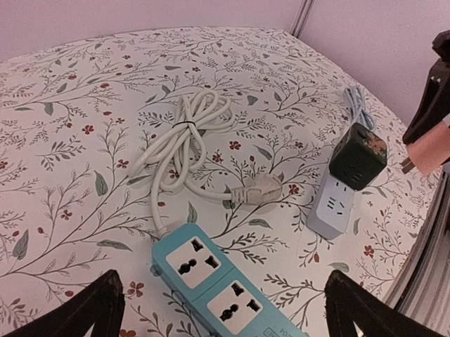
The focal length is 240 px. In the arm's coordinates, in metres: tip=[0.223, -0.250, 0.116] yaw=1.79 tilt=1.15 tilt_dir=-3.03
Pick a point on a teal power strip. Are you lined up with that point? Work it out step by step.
Teal power strip: pixel (211, 281)
Spot straight below the gripper: (196, 307)
Offset right in the picture ~ 0.010 m
Offset up in the picture ~ 0.022 m
Picture right, in the arm's axes = (cos(yaw), sin(yaw)) = (cos(1.79), sin(1.79)) = (-0.217, 0.976)
Picture up, in the arm's axes = (-sin(yaw), cos(yaw)) = (-0.976, -0.217)
Move = offset right * picture right + offset up * picture up = 0.010 * (-0.217, 0.976) + 0.022 * (-0.976, -0.217) = (-0.024, 0.005) m
New position = tip + move = (0.223, -0.250) + (-0.024, 0.005) = (0.199, -0.245) m
Length of the move = sqrt((-0.024)**2 + 0.005**2) = 0.025 m
Lined up (within 0.02 m)? 0.025 >= 0.02, so no
